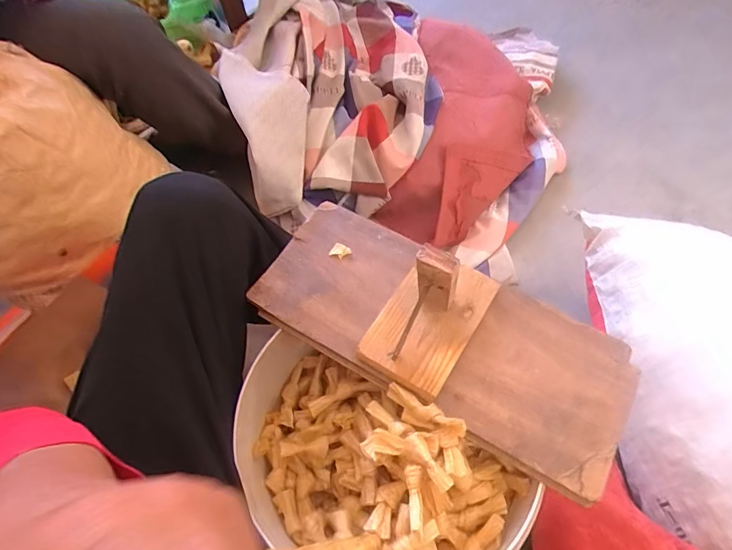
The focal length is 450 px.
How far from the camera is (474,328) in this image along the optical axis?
1.457 feet

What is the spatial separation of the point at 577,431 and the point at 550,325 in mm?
104

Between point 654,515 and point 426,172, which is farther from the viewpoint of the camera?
point 426,172

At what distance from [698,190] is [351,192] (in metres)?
0.709

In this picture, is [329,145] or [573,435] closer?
[573,435]

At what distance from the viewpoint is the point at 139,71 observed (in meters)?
0.621

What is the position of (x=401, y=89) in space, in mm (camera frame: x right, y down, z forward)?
(65, -342, 830)

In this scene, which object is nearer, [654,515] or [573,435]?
[573,435]

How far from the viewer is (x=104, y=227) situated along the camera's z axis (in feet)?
1.968

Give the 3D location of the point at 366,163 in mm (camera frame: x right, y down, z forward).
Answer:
(1, -196, 792)

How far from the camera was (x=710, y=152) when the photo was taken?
95.9 centimetres

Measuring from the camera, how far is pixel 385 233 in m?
0.530

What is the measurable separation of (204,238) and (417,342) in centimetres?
24.2

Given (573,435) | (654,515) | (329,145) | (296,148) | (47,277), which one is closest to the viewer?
(573,435)

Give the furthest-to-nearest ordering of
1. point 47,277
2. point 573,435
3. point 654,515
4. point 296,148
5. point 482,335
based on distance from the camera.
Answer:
point 296,148 > point 47,277 > point 654,515 > point 482,335 > point 573,435

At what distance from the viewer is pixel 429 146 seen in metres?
0.830

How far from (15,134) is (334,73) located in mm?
528

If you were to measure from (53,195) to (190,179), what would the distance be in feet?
0.767

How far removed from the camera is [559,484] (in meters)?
0.399

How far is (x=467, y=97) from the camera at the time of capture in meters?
0.940

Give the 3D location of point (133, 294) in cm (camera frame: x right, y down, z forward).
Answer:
(-23.5, 2.0, 45.7)

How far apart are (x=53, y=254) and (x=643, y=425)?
0.766 meters

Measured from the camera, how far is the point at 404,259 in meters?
0.508
